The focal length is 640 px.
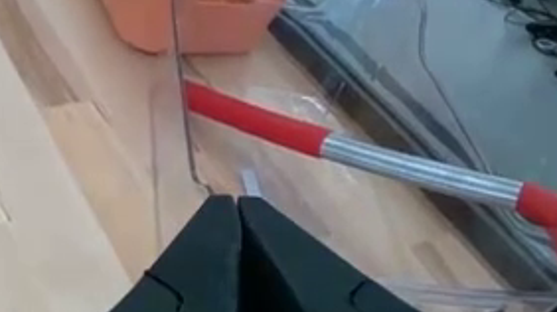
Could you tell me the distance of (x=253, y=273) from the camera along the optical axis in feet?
0.28

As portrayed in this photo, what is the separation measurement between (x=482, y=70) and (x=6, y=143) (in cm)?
256.4

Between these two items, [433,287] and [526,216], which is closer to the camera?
[526,216]

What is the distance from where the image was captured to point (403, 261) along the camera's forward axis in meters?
0.41

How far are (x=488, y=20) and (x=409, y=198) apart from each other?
9.329 feet

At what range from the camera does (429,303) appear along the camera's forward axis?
1.297 ft

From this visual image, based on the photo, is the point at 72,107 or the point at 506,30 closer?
the point at 72,107

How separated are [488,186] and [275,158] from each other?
0.14 metres

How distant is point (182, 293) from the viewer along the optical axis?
2.74 inches

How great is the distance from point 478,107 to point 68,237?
7.641 feet

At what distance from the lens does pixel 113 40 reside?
0.47 metres

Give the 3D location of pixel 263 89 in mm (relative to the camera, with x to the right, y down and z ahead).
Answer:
(-13, -50, 486)

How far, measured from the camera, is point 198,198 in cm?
38.5

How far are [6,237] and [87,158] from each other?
7.5 cm

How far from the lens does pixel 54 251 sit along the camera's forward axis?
0.32 metres

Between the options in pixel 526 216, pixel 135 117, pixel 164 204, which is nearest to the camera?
pixel 526 216

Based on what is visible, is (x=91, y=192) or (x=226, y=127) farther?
(x=226, y=127)

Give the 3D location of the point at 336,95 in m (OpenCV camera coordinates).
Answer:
(0.043, -0.047, 0.510)

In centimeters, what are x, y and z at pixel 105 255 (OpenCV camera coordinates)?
(-9.1, 5.2, 33.1)

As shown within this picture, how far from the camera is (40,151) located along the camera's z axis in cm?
36.4

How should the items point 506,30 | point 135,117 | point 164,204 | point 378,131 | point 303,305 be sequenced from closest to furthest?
point 303,305
point 164,204
point 135,117
point 378,131
point 506,30

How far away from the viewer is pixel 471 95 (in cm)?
253.4

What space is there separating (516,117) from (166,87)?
227.8 centimetres
